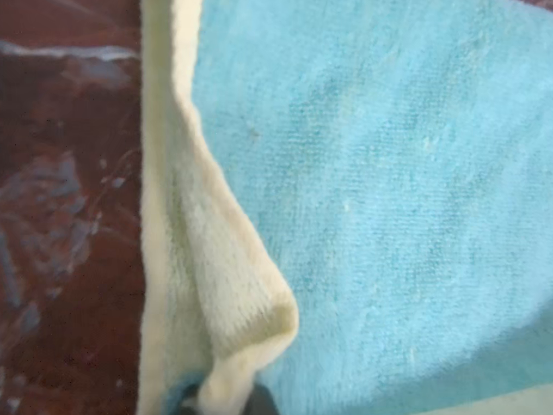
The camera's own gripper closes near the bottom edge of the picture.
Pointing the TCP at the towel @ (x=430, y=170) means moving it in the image up.
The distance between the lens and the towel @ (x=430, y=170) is 4.6 inches.
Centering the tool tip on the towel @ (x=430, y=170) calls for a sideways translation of 2.6 inches right.
